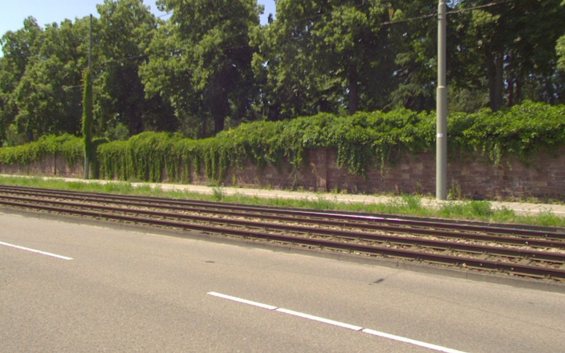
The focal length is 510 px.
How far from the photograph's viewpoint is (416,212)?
1427 cm

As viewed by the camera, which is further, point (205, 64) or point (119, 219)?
point (205, 64)

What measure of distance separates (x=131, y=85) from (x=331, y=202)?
31342mm

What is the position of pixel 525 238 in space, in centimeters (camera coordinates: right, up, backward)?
(464, -115, -1012)

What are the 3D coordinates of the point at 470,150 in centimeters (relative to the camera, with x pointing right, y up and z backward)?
(676, 93, -1876)

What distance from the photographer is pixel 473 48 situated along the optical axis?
3057cm

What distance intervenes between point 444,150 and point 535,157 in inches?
114

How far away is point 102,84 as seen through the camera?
41.8m

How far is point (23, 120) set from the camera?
5101 centimetres

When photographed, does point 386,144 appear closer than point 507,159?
No

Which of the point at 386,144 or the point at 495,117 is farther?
the point at 386,144

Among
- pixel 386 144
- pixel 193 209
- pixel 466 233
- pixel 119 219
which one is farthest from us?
pixel 386 144

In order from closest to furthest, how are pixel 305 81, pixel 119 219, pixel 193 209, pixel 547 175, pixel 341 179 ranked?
pixel 119 219 < pixel 193 209 < pixel 547 175 < pixel 341 179 < pixel 305 81

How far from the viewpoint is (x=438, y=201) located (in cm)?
1604

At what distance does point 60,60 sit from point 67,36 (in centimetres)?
295

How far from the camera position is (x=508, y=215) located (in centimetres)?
1310

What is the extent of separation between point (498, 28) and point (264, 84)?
16328 millimetres

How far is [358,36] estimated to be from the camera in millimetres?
24625

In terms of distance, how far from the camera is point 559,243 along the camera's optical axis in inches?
390

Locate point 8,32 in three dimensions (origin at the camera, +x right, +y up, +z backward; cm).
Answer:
(-3147, 1601, -5596)

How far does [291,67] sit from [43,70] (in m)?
29.2

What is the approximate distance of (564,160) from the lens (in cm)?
1708

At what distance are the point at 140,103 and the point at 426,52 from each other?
2337 cm
